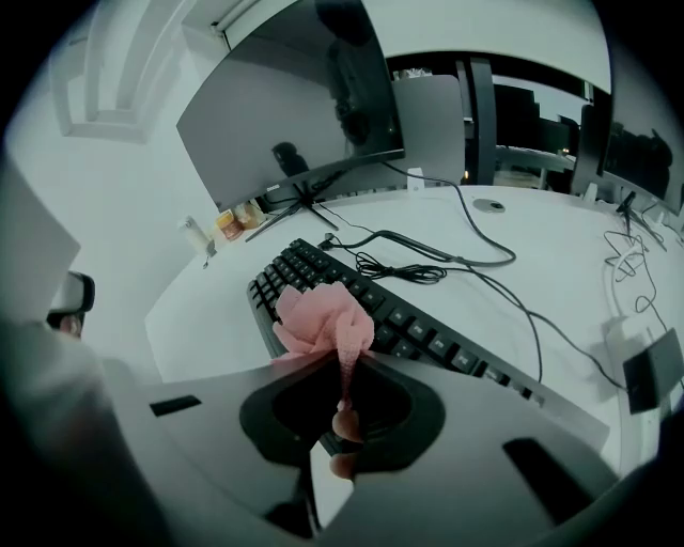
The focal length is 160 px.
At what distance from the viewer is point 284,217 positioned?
0.472 m

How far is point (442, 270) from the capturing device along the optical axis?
0.177 metres

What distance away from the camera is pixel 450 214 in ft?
0.854

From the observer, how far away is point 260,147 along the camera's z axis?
11.45 inches

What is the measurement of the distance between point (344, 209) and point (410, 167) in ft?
0.631

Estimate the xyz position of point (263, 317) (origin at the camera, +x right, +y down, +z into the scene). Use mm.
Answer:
(-102, 58, 187)

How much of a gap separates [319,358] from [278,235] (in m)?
0.387

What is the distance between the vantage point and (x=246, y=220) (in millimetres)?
536

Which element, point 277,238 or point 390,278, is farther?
point 277,238

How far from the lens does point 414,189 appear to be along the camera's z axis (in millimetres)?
359

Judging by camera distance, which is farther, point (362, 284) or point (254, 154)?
point (254, 154)

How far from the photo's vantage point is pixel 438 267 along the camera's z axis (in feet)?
0.591

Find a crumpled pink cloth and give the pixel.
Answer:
(324, 319)

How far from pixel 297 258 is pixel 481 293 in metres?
0.242

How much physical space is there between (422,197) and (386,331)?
0.338 meters

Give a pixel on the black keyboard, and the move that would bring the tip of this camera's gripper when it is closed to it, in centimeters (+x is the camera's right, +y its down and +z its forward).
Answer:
[434,333], offset (7.3, -0.8, -0.1)

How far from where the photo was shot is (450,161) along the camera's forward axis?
28.5 centimetres

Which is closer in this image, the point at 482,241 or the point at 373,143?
the point at 482,241

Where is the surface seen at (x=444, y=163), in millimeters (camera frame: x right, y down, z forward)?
(226, -246, 295)
